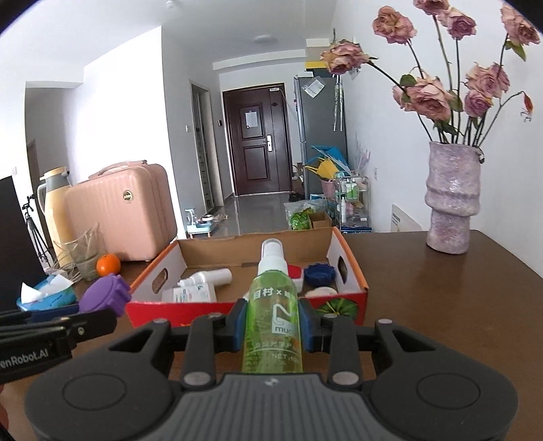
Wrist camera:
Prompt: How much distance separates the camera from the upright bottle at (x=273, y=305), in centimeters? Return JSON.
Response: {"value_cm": 13.0}

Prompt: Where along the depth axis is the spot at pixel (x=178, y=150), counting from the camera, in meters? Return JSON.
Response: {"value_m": 2.765}

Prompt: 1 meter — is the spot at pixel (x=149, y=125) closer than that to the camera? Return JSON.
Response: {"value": false}

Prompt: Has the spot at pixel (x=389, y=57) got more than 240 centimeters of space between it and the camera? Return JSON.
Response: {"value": false}

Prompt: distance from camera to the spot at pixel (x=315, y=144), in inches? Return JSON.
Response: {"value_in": 112.2}

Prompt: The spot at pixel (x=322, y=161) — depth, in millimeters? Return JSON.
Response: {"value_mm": 2577}

